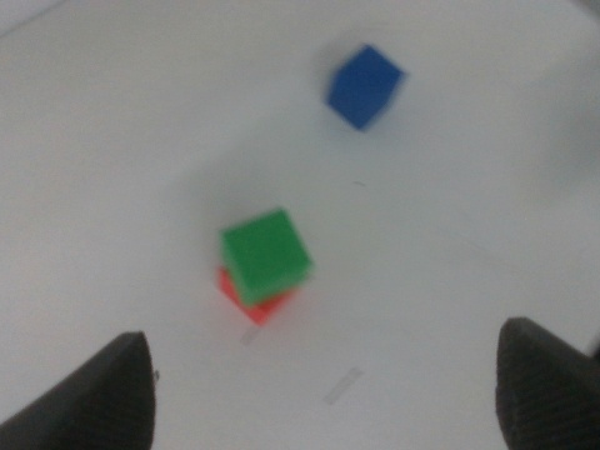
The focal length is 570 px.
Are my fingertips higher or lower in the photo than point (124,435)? Higher.
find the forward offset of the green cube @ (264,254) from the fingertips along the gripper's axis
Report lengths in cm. 26.0 cm.
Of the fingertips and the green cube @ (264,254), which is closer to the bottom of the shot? The fingertips.
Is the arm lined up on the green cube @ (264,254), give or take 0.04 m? No.
